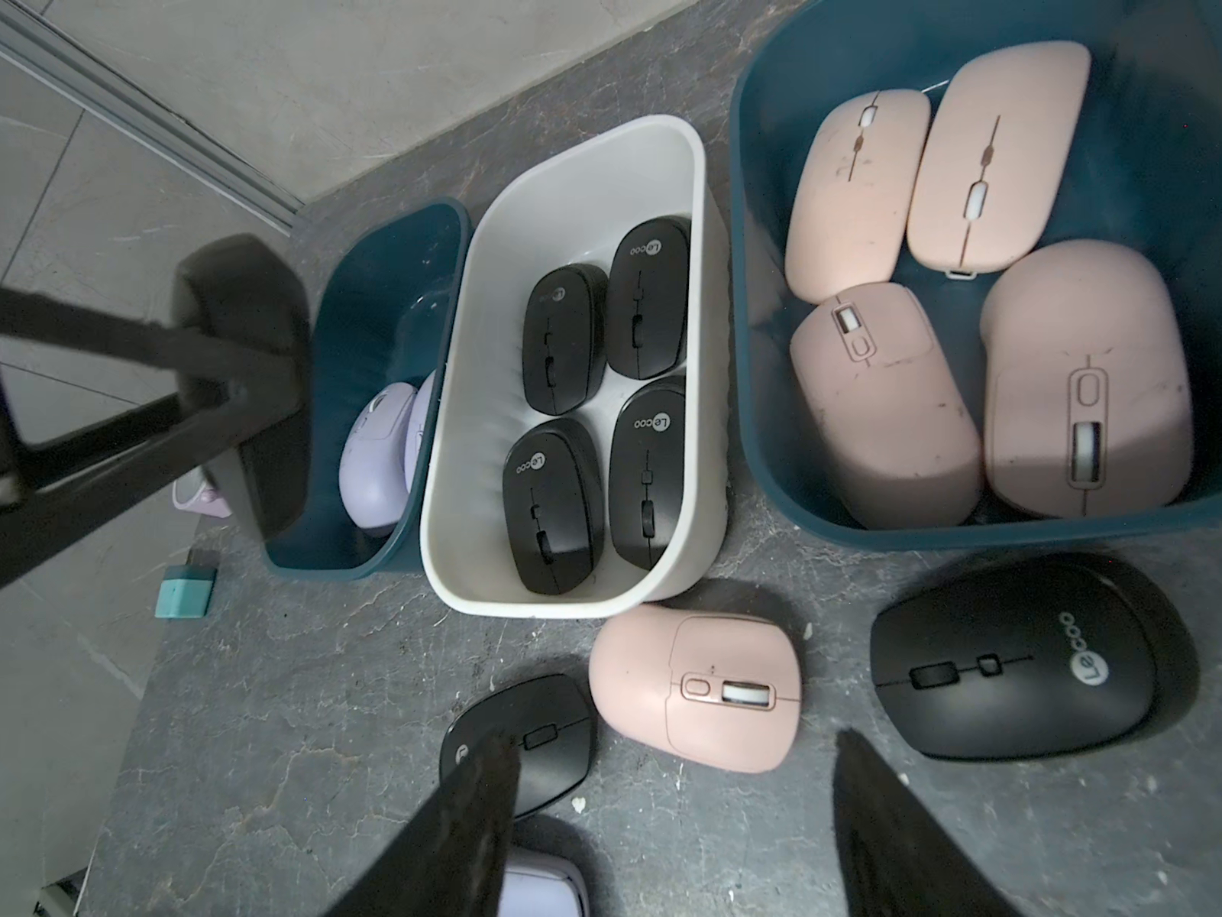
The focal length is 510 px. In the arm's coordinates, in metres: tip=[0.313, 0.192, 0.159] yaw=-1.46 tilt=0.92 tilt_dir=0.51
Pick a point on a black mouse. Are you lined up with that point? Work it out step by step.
Black mouse: pixel (1036, 675)
Where the gripper would land if lowered straight down: (840, 706)
Error right in the picture ≈ 0.070 m
Error up in the picture ≈ 0.012 m
Picture right, in the arm's axes = (cos(yaw), sin(yaw)) = (cos(-1.46), sin(-1.46)) = (0.111, -0.994)
Picture up, in the arm's axes = (-sin(yaw), cos(yaw)) = (0.994, 0.111)
Move = error right * picture right + error up * picture up = 0.070 * (0.111, -0.994) + 0.012 * (0.994, 0.111) = (0.020, -0.068) m
Target = tip + move = (0.313, 0.192) + (0.020, -0.068) = (0.333, 0.124) m
Length of the move = sqrt(0.020^2 + (-0.068)^2) = 0.071 m
Lined up (within 0.02 m)? 0.071 >= 0.02, so no
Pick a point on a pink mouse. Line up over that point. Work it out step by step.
Pink mouse: pixel (694, 687)
Where the gripper would land if lowered straight down: (840, 706)
Error right in the picture ≈ -0.052 m
Error up in the picture ≈ 0.007 m
Picture right, in the arm's axes = (cos(yaw), sin(yaw)) = (cos(-1.46), sin(-1.46)) = (0.111, -0.994)
Picture up, in the arm's axes = (-sin(yaw), cos(yaw)) = (0.994, 0.111)
Move = error right * picture right + error up * picture up = -0.052 * (0.111, -0.994) + 0.007 * (0.994, 0.111) = (0.001, 0.052) m
Target = tip + move = (0.313, 0.192) + (0.001, 0.052) = (0.314, 0.244) m
Length of the move = sqrt(0.001^2 + 0.052^2) = 0.052 m
Lined up already (within 0.02 m)? 0.052 >= 0.02, so no
